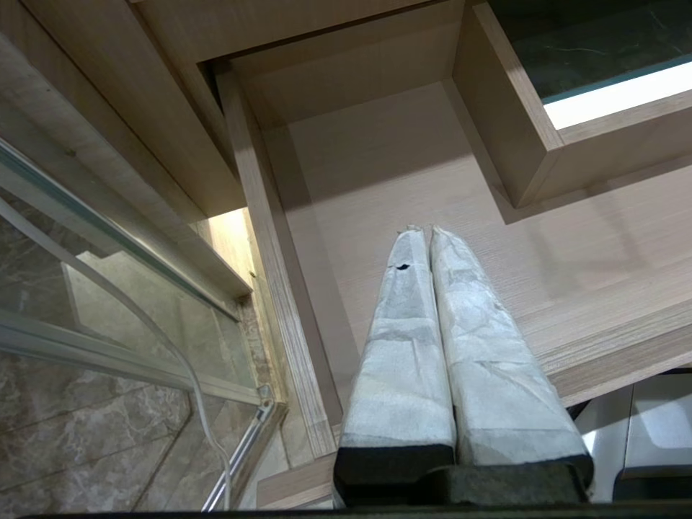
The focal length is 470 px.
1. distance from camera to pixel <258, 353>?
Roughly 71.3 cm
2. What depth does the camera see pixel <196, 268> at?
Roughly 59.7 cm
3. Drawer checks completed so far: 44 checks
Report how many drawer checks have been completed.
44 checks
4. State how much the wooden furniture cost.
Can't tell from the photo
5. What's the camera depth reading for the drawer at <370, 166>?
Roughly 55.0 cm
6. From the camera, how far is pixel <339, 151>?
Roughly 56.2 cm
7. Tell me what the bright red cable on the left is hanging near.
The cable is white, not red; it hangs by the glass panel
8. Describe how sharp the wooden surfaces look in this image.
Fairly clear, slightly soft
